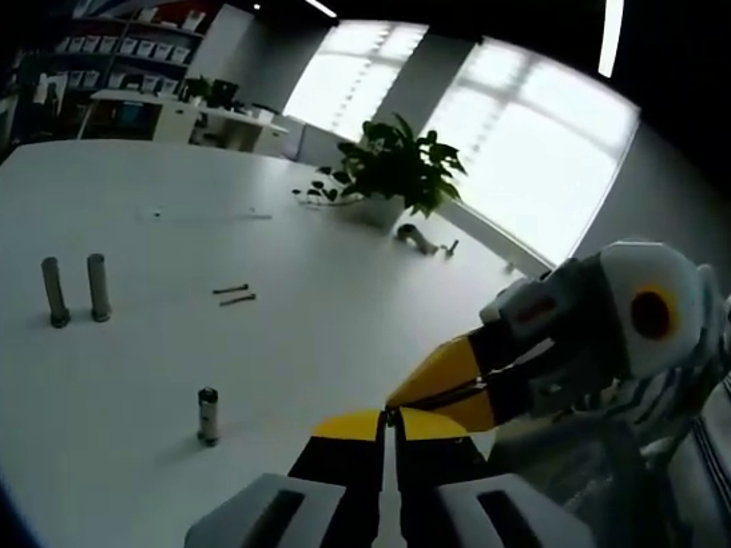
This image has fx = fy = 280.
Which of the spot at pixel (198,132) or the spot at pixel (412,92) is the shorter distance from the camera? Reply in plain English.
The spot at pixel (412,92) sits closer.
Give me the difference in range between the spot at pixel (255,120) and the spot at pixel (571,247), the first being farther. No need to be exact. Reply in plain English.
Roughly 0.9 m farther from the camera.
Looking at this photo, is the spot at pixel (588,451) or the spot at pixel (596,210) farther from where the picture was taken? Reply in plain English.
It would be the spot at pixel (596,210).
How far is the spot at pixel (422,47) from where the picture was taken? No need to be exact. Reply in plain English.
I'd estimate 2.4 m.
